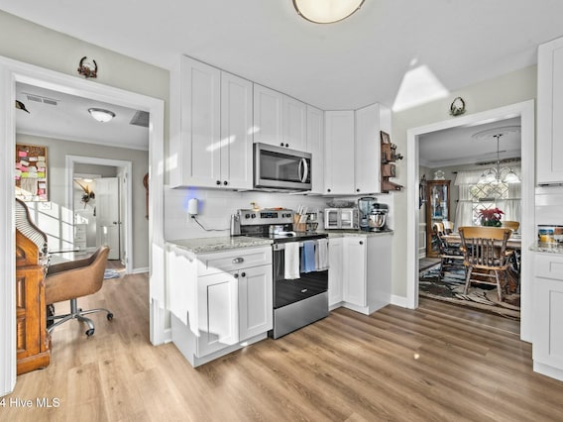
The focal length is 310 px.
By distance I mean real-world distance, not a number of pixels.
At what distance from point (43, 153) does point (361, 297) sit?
4.98 meters

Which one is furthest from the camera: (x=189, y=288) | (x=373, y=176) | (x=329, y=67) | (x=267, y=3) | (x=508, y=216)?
(x=508, y=216)

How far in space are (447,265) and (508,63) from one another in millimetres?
3461

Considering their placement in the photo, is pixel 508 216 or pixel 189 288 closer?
pixel 189 288

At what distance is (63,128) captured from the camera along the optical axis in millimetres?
4472

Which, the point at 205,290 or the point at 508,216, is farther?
the point at 508,216

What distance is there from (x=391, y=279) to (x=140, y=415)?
9.64 feet

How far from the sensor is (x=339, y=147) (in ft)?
12.8

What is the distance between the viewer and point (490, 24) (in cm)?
220

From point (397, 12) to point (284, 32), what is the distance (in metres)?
0.81

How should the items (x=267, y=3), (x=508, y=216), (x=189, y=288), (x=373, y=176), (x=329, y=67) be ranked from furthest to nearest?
(x=508, y=216)
(x=373, y=176)
(x=329, y=67)
(x=189, y=288)
(x=267, y=3)

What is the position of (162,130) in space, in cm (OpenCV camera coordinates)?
(-107, -72, 276)

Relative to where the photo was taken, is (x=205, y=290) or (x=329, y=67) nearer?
(x=205, y=290)

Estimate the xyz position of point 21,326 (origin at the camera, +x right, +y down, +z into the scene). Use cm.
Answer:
(-193, 86, 231)

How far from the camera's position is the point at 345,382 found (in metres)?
2.17

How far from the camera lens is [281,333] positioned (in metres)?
2.86

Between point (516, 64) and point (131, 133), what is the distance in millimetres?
4897

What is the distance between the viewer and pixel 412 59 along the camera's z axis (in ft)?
8.77

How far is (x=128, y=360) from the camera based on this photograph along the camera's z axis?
251 centimetres

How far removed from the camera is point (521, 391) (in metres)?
2.06

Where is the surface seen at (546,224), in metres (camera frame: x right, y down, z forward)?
(2.31, 0.12, 2.63)

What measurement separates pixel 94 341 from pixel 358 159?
3389mm

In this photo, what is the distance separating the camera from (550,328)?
7.11ft
